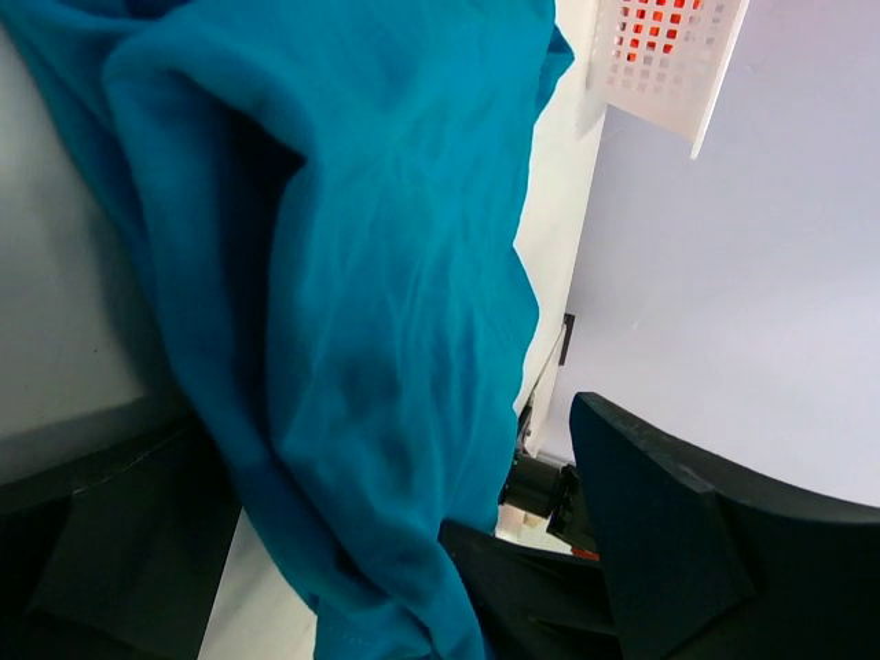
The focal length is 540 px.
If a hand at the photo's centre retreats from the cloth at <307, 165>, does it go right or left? Right
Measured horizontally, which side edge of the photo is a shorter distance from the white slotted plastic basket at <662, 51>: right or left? Right
